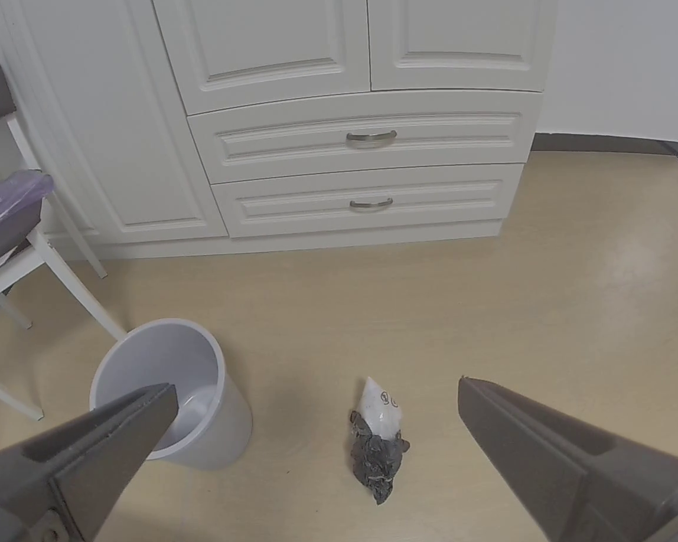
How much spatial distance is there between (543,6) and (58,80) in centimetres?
106.0

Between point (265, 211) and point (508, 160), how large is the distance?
63.0 cm

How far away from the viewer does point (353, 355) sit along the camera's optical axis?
676 millimetres

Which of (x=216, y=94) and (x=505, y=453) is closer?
(x=505, y=453)

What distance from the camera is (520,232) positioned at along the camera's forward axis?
895 mm

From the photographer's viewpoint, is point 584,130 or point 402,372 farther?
point 584,130

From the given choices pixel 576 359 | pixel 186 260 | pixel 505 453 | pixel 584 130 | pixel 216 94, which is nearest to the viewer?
pixel 505 453

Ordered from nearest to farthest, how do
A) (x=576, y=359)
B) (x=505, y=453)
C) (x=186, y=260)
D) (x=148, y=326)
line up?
1. (x=505, y=453)
2. (x=148, y=326)
3. (x=576, y=359)
4. (x=186, y=260)

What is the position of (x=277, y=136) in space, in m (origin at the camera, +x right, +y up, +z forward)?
(-0.130, 0.290, 0.614)

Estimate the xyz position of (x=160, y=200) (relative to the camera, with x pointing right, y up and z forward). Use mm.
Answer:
(-481, 183, 727)

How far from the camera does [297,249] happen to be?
89.5 centimetres

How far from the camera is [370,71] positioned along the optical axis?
1.707 feet

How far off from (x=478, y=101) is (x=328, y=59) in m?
0.33

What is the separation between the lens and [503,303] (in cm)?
73.5

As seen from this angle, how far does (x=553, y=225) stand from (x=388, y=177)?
63.4cm

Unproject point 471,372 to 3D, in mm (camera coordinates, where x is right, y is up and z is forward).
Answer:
(285, -219, 627)

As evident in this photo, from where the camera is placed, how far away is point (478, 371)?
2.060 ft

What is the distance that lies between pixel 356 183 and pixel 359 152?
0.281ft

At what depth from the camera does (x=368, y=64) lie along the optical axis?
51.0 cm

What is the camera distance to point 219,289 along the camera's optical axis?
817 millimetres

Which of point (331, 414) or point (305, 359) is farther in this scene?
point (305, 359)

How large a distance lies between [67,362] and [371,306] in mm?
851

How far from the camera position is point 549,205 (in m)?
0.97
